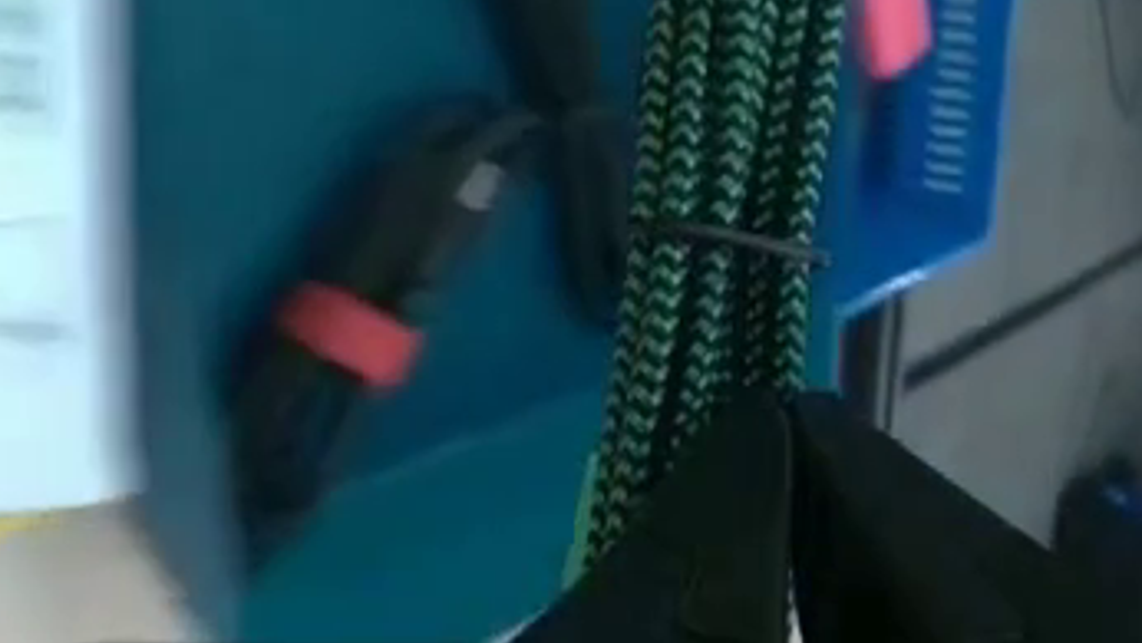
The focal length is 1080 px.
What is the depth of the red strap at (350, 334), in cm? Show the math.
Physical size ≈ 3.2 cm
Endpoints: (288, 298), (411, 369)
Apparent size = sqrt((411 - 288)^2 + (369 - 298)^2) = 142 px
Depth = focal length * physical size / apparent size = 1080 * 3.2 / 142 = 24.3 cm
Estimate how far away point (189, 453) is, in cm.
19.2
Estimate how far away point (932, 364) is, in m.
2.073
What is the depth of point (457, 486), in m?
0.281
